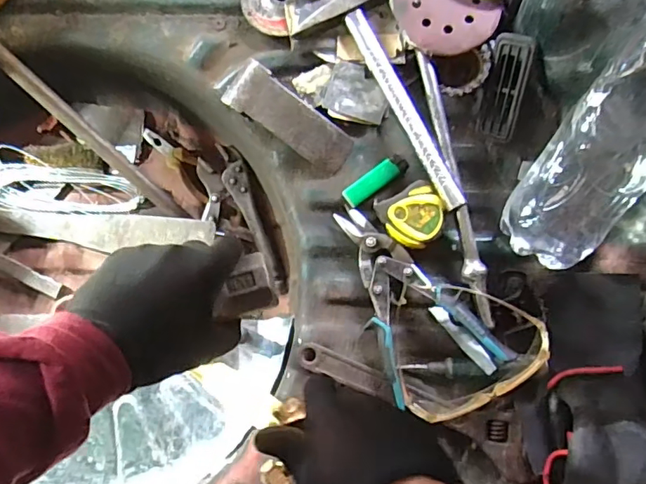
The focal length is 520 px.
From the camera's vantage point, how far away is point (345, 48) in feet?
1.987

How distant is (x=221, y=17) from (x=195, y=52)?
0.183 ft

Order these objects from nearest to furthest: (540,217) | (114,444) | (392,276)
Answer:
1. (540,217)
2. (392,276)
3. (114,444)

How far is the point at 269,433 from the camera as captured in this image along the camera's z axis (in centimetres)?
36.6

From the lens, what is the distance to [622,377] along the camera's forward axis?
538 millimetres

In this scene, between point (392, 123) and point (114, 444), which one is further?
point (114, 444)

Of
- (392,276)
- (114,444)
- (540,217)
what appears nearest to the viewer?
(540,217)

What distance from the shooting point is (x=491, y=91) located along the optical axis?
1.904ft

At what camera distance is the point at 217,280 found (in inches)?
15.07

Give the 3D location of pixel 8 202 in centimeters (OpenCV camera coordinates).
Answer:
(-46.5, -5.9, 75.7)

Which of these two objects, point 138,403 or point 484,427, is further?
point 138,403

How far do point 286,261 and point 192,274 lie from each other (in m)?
0.370

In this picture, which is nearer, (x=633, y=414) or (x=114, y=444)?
(x=633, y=414)

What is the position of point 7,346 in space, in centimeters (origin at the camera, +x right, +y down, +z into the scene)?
(-17.2, 5.7, 27.9)

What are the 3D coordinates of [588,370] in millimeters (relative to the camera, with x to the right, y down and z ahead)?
(276, 134, 539)

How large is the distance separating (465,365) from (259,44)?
448 mm

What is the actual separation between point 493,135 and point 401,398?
314 millimetres

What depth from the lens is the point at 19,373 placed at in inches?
10.98

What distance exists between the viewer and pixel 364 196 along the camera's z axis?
592mm

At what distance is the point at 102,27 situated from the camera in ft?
2.128

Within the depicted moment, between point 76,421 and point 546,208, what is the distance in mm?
441

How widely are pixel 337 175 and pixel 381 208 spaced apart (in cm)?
7.4

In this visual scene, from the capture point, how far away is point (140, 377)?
344 millimetres
